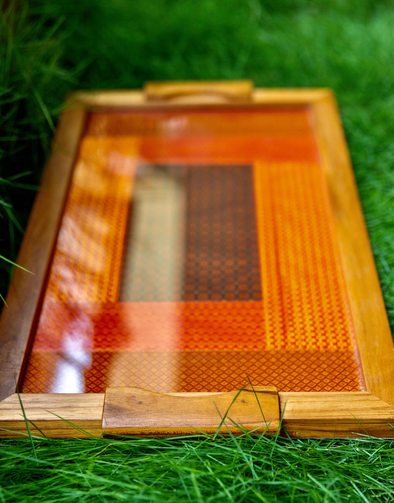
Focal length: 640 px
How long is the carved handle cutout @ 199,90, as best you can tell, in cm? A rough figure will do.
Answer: 11 centimeters.
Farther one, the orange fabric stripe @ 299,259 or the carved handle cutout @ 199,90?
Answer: The carved handle cutout.
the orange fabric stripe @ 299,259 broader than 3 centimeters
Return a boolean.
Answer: True
